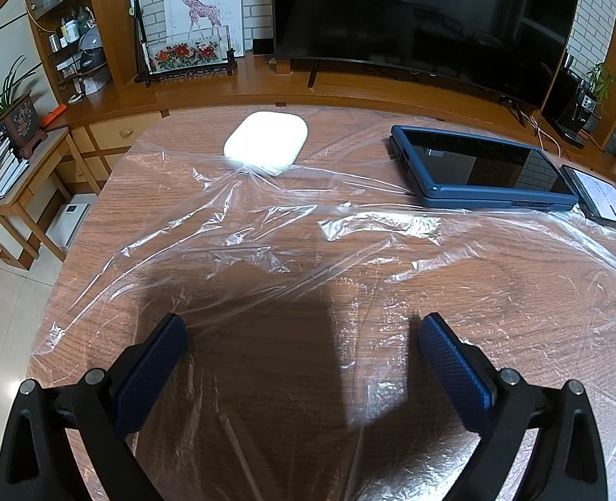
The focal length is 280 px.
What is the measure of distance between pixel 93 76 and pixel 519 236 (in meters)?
1.745

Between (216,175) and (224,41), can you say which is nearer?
(216,175)

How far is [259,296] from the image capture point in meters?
0.119

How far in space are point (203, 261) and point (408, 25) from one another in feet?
3.514

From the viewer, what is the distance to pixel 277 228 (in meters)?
0.137

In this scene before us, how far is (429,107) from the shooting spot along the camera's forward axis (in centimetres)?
82.7

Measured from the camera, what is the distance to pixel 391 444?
0.086 m

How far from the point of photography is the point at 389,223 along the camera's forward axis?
14.1 centimetres

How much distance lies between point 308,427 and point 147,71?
139.1 cm

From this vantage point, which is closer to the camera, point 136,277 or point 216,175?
point 136,277

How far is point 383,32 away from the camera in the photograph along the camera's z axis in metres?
0.748

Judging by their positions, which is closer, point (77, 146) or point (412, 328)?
point (412, 328)

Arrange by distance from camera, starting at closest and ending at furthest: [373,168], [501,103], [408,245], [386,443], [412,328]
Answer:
[386,443] → [412,328] → [408,245] → [373,168] → [501,103]

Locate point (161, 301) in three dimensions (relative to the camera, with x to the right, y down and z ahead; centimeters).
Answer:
(-6.7, 2.4, 11.5)

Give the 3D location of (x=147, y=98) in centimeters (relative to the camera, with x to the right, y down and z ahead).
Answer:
(-65.1, -61.8, 88.5)

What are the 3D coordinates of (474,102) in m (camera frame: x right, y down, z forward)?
(0.704, -0.611, 0.906)

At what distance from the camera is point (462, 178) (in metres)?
0.141

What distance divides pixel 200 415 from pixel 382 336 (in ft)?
0.265

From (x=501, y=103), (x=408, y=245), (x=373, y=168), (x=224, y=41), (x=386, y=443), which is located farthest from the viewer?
(x=501, y=103)

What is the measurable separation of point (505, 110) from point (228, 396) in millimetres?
1408

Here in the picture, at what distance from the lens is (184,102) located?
0.837 m

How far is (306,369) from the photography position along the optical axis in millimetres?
103

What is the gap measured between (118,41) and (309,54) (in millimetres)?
954
